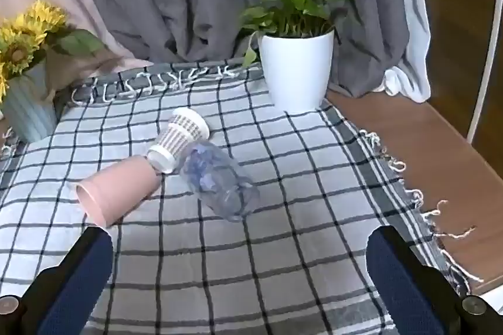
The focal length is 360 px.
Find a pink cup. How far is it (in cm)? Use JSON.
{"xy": [118, 188], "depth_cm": 46.9}
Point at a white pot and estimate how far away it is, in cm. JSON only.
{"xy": [297, 67], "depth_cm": 61.8}
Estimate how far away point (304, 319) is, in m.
0.342
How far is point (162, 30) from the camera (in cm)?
75.0
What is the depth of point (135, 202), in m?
0.491
